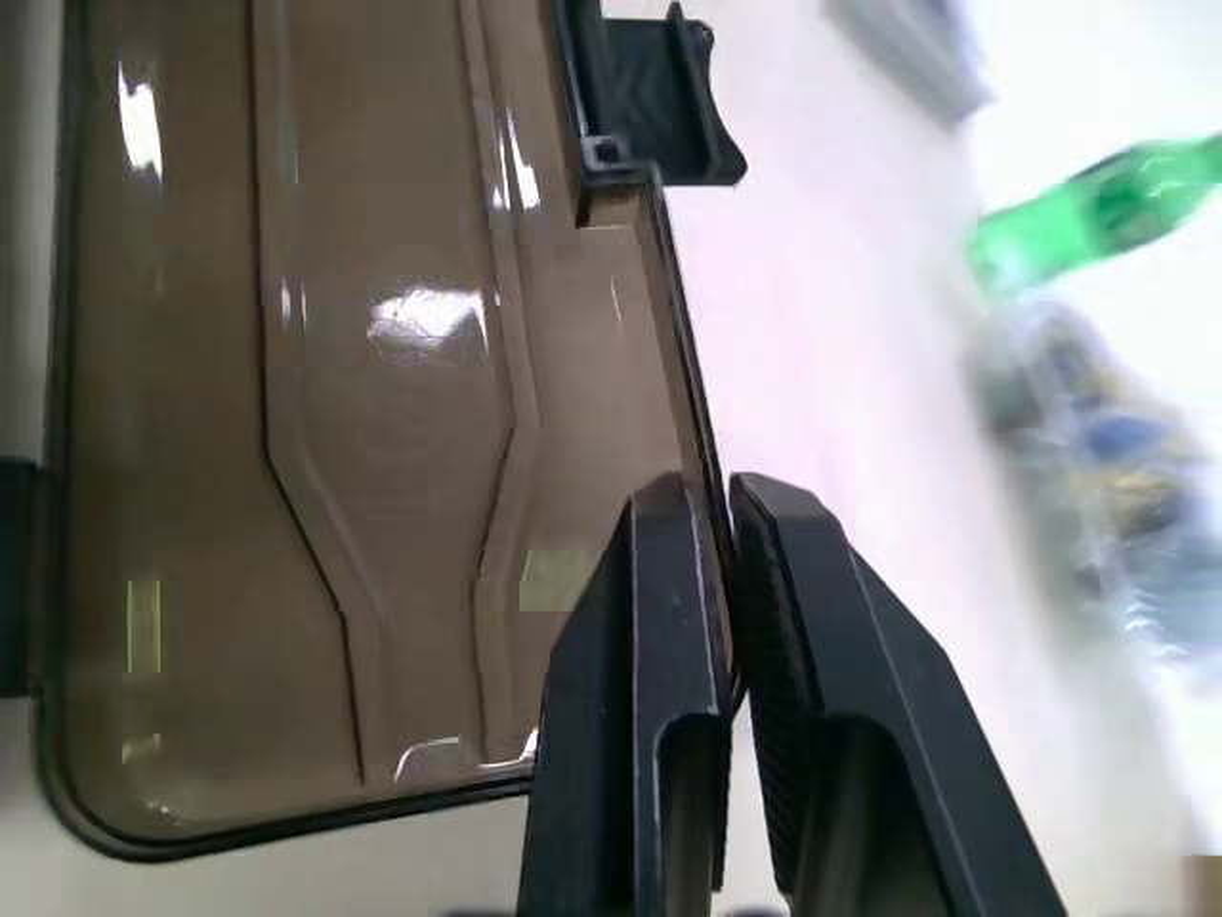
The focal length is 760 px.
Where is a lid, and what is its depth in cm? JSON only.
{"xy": [367, 400], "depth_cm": 11.5}
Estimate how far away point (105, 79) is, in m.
0.12
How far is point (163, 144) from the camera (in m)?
0.12
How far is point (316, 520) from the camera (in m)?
0.11
